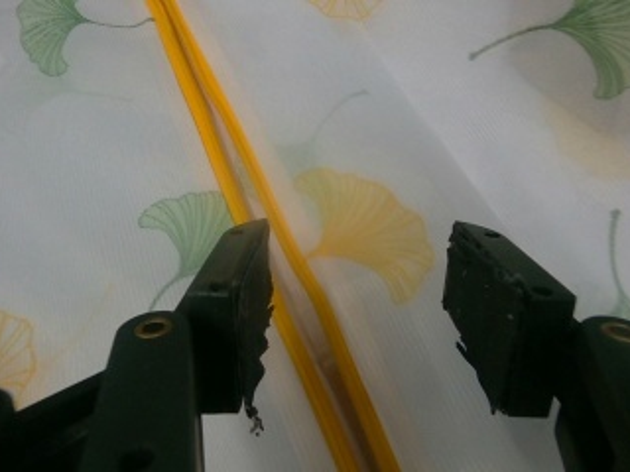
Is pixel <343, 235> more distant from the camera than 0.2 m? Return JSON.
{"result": false}
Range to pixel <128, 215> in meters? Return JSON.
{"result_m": 0.157}
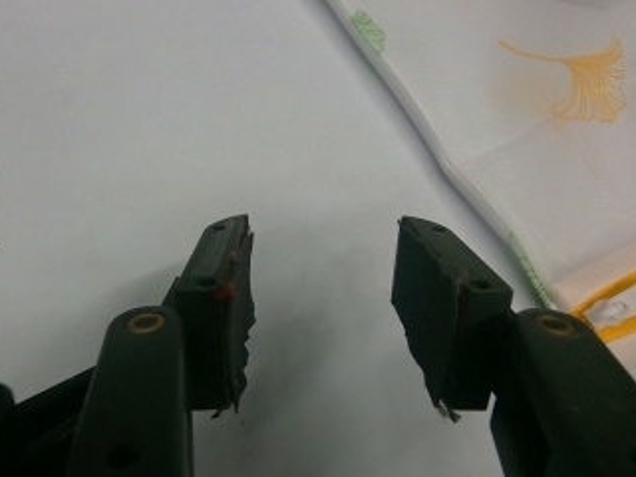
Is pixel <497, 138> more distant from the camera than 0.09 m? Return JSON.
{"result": true}
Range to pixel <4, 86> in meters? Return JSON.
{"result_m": 0.160}
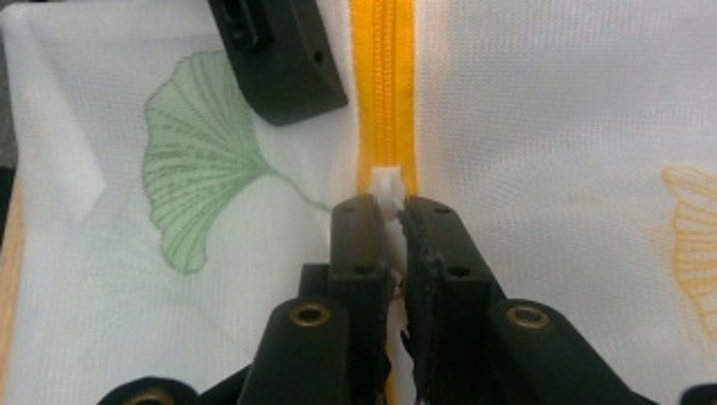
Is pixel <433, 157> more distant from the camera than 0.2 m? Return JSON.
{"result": false}
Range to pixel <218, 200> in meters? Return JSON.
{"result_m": 0.116}
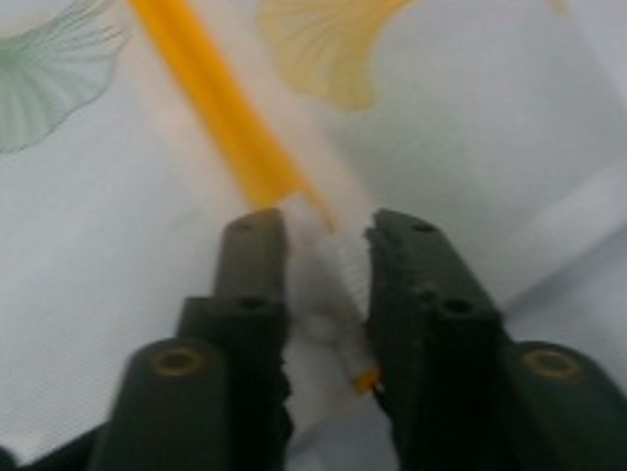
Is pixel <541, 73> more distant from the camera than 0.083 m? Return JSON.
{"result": true}
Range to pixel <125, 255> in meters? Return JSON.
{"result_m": 0.119}
